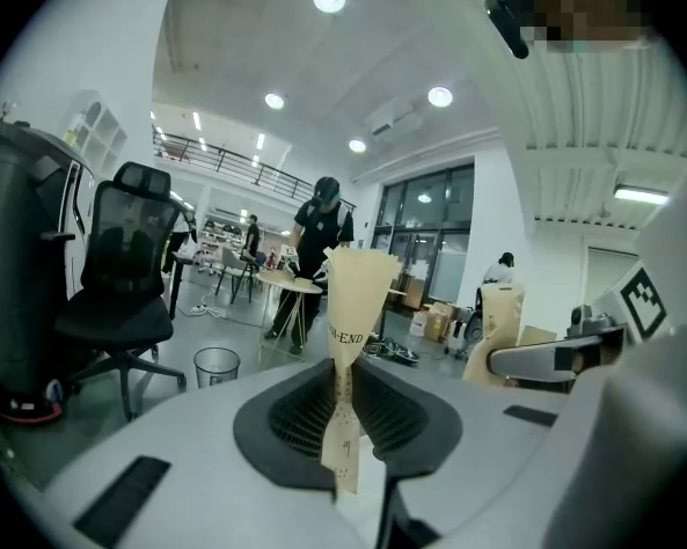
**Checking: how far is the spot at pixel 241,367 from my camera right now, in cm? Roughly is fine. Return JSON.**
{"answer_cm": 108}

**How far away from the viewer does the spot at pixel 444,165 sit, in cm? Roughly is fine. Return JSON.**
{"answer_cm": 407}

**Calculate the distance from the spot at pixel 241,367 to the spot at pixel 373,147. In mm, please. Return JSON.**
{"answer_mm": 6956}

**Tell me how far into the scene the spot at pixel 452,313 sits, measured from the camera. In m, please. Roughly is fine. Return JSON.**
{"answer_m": 3.04}

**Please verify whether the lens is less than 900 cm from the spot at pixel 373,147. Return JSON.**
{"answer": true}

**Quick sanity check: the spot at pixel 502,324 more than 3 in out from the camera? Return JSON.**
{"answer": true}

